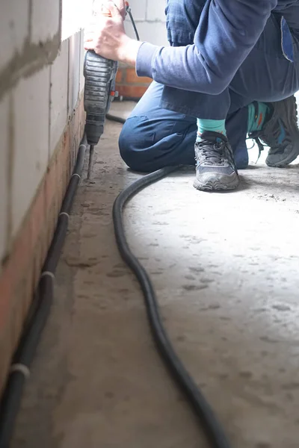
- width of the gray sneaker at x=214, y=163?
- 0.10 metres
